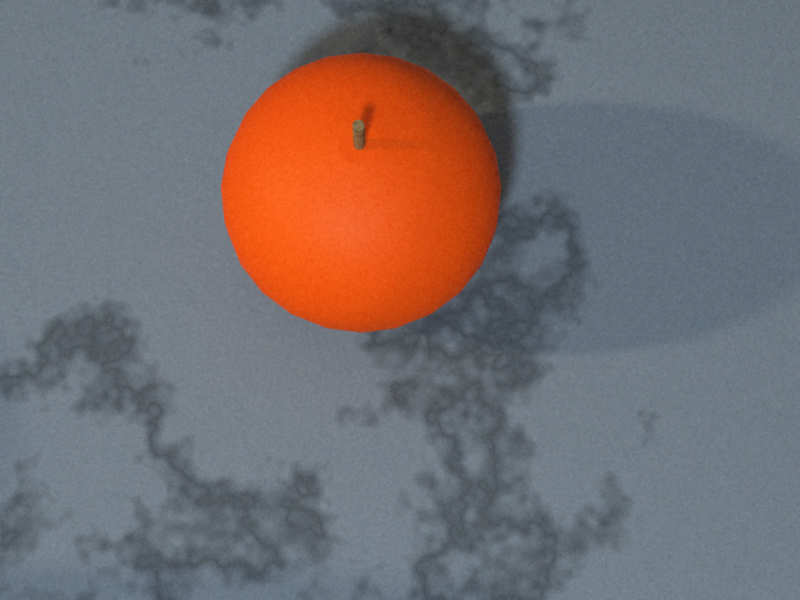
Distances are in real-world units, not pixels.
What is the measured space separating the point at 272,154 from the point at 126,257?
0.067 meters

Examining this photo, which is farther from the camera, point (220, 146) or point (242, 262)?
point (220, 146)

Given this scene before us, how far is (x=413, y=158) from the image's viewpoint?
0.324m

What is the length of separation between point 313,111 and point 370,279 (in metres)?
0.038

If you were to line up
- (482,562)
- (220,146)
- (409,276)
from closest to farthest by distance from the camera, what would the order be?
1. (409,276)
2. (482,562)
3. (220,146)

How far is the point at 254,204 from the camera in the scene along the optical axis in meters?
0.329

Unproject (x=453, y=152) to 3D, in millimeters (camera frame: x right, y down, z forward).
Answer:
(11, -32, 328)

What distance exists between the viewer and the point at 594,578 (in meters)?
0.356

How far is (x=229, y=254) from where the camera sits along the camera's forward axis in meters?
0.377

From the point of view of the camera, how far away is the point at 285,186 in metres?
0.324

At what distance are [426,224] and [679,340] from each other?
82 mm

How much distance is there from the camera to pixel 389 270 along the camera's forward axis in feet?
1.069

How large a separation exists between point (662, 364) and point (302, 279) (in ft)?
0.314

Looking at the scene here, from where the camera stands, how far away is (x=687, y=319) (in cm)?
37.4

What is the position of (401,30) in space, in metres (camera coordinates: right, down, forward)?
(0.000, -0.069, 0.395)

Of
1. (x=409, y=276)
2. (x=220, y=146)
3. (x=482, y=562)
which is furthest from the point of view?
(x=220, y=146)

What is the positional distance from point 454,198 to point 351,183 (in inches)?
0.90

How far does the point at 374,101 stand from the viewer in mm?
327

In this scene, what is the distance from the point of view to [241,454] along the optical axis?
14.30 inches

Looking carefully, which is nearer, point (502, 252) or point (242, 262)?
point (242, 262)

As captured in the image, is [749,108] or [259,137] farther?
[749,108]

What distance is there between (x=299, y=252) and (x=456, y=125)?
0.144ft

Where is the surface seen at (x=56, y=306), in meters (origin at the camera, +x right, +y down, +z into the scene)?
(-0.084, 0.002, 0.373)
